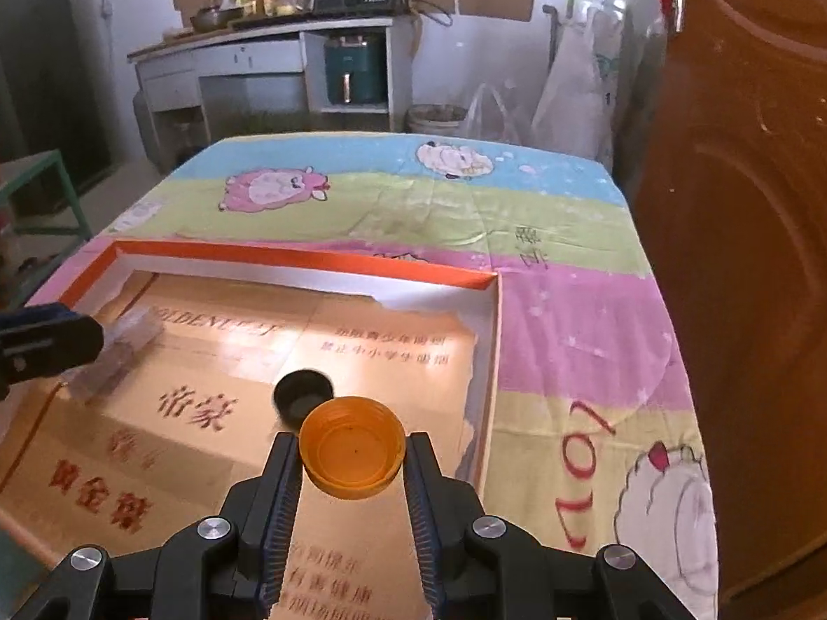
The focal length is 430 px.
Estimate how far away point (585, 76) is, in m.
0.960
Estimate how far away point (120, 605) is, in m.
0.062
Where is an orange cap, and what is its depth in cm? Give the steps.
Location: (353, 443)
Opposite edges: (352, 396), (352, 499)
Size in pixels = 499 − 396 = 103 px
True size ≈ 3.0 cm
Distance from the camera = focal length × true size / size in pixels = 430 × 3.0 / 103 = 12.5 cm
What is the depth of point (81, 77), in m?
1.935
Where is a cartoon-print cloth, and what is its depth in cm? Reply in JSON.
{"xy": [594, 459], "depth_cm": 18.9}
